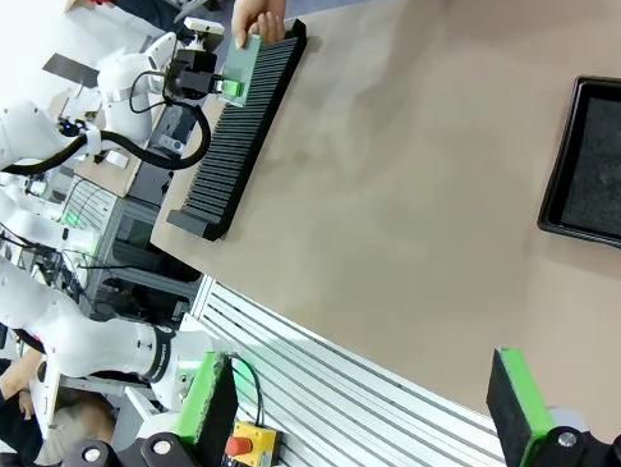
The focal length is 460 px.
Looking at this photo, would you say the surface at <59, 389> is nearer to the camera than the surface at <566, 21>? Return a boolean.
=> false
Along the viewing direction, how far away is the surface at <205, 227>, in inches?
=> 33.6 inches
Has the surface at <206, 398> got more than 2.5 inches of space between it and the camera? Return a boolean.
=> true
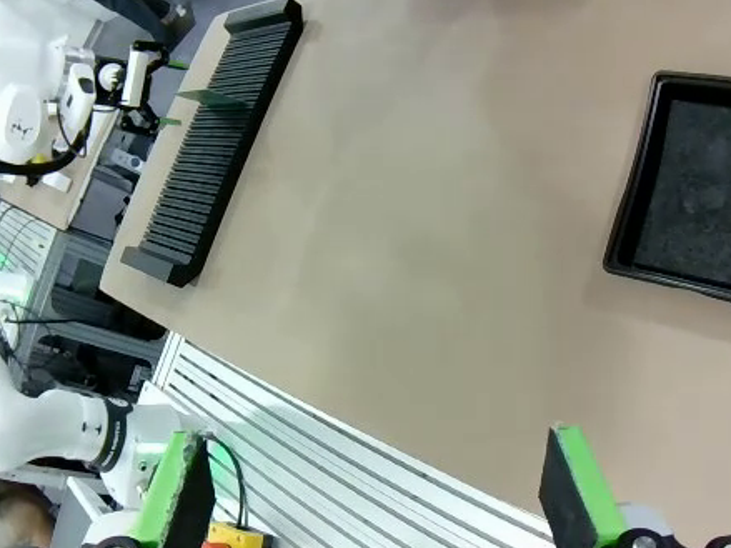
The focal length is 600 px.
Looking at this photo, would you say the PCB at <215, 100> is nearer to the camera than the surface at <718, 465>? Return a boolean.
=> false
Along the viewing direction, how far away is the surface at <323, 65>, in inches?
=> 32.8 inches
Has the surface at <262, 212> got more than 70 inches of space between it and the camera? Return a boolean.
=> false
